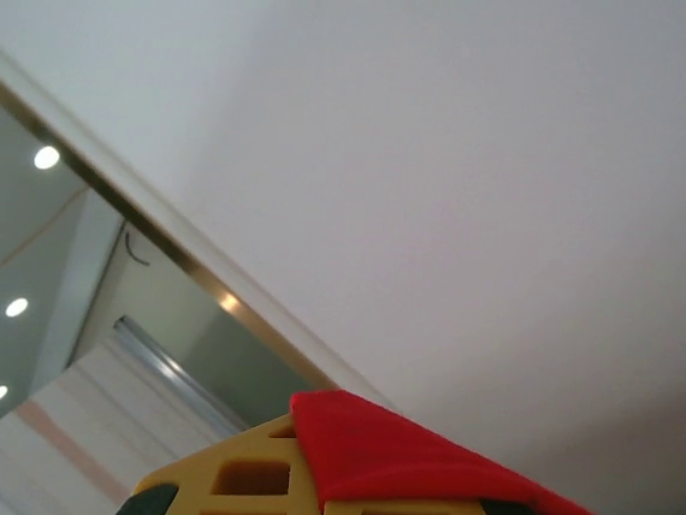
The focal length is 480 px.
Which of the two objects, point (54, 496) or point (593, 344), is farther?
point (54, 496)

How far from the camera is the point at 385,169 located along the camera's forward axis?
69.2 centimetres

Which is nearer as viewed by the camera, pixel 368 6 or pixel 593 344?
pixel 368 6

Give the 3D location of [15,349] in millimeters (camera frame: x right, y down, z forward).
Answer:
(-2377, 668, 3311)

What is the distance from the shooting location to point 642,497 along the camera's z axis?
2.622ft

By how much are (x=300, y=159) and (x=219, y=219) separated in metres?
0.226

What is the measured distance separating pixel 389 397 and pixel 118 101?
2.444 ft

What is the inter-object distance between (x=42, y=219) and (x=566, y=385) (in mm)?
2716

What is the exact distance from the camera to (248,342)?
3.238m

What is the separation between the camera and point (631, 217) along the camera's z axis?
59.7 centimetres

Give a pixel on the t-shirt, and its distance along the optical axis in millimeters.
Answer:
(398, 460), 70 millimeters

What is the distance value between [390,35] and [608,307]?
0.468 metres

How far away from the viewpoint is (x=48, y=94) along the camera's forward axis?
0.883 meters

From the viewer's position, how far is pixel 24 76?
88.4 centimetres

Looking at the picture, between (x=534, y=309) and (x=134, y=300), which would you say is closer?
(x=534, y=309)

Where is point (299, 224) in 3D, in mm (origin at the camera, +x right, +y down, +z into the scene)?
(-75, -56, 802)

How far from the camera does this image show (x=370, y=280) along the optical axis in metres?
0.804

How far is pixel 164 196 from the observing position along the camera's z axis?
2.965 feet
